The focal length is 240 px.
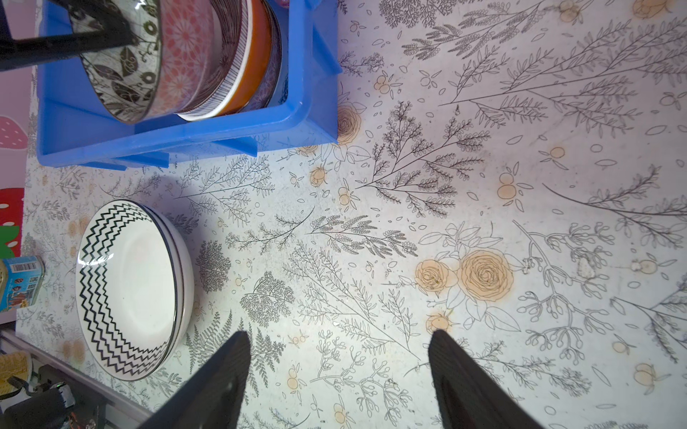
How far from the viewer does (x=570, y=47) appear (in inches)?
7.16

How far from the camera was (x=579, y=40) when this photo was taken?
180 mm

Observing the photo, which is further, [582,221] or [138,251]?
[138,251]

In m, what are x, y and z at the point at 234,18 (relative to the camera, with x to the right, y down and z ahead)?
(-0.070, -0.120, 0.162)

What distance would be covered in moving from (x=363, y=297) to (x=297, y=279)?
2.92 inches

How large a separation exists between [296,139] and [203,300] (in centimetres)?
23.4

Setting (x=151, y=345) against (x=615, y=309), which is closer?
(x=615, y=309)

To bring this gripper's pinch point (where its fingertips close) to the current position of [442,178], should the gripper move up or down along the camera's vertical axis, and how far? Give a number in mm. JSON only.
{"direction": "up", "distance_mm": 76}

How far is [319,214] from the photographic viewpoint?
0.837 ft

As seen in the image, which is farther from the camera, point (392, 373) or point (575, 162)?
point (392, 373)

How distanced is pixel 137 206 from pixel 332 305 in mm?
253

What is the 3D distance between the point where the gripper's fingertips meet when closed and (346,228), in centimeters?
15.2

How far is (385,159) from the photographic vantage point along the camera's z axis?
231mm

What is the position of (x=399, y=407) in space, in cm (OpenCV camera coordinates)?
(5.4, 16.9, 21.9)

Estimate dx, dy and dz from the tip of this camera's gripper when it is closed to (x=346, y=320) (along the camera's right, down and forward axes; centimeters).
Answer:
(0.8, 5.3, 14.6)

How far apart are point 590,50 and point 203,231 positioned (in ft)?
1.352

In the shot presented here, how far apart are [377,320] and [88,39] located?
290 millimetres

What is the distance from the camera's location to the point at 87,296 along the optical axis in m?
0.335

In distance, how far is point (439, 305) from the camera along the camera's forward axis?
20.9cm

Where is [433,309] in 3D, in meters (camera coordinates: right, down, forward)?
(0.082, 0.083, 0.211)

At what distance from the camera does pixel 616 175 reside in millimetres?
170

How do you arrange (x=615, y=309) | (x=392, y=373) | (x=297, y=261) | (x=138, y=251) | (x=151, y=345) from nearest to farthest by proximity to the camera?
(x=615, y=309) < (x=392, y=373) < (x=297, y=261) < (x=151, y=345) < (x=138, y=251)

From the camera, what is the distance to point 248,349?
0.315 ft

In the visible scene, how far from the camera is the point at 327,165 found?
253mm

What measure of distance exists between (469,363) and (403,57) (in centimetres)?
23.7

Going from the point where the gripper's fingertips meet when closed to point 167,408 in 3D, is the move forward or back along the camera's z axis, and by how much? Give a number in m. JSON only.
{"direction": "back", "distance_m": 0.034}

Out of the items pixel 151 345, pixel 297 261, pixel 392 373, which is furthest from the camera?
pixel 151 345
